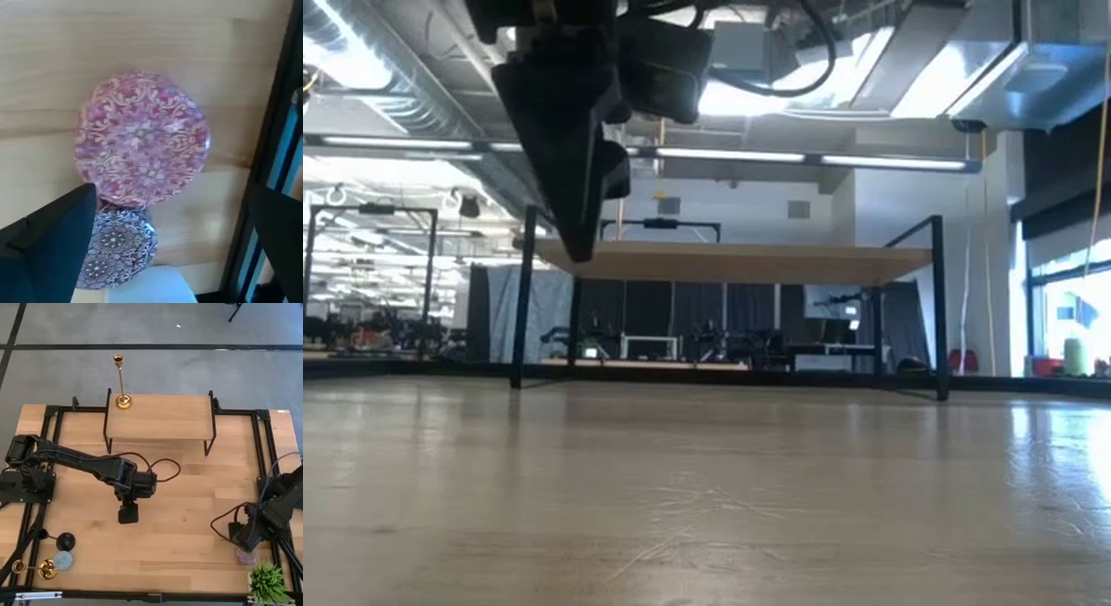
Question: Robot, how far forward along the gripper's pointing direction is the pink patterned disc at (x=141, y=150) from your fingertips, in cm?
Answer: ~2 cm.

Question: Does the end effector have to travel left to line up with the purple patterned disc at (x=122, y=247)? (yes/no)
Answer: Yes.

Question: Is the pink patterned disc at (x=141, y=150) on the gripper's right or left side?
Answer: Left.

